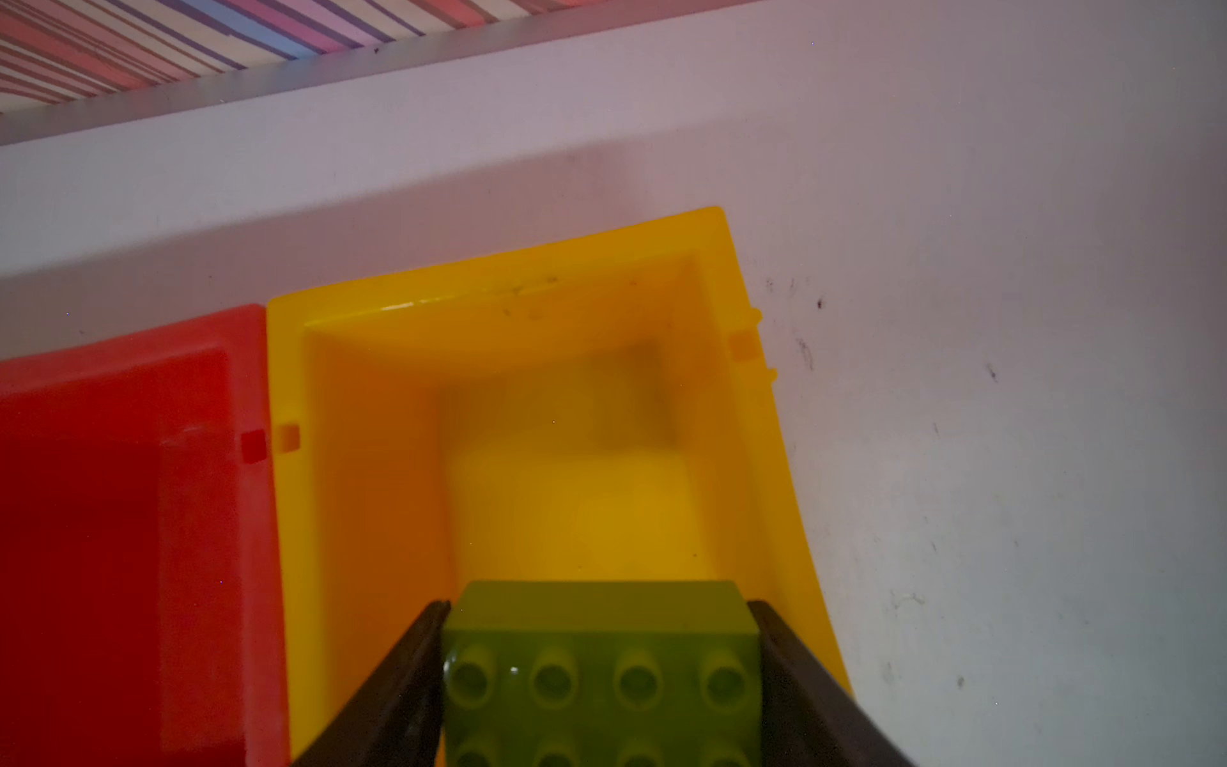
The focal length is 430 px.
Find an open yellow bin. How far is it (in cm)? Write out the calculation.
Pixel: (518, 280)
Edges: (277, 505), (785, 450)
Span in pixels = √((785 - 277)² + (505 - 450)²) = 511 px
Real span ≈ 12.0 cm
Distance from the camera = focal length × real span / span in pixels = 430 × 12.0 / 511 = 10.1 cm
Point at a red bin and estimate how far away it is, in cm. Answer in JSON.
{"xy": [132, 344], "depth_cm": 11.1}
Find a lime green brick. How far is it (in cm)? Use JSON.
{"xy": [601, 677], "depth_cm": 6.6}
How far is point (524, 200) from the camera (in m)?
0.200
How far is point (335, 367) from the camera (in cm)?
11.5
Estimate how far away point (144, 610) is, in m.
0.165
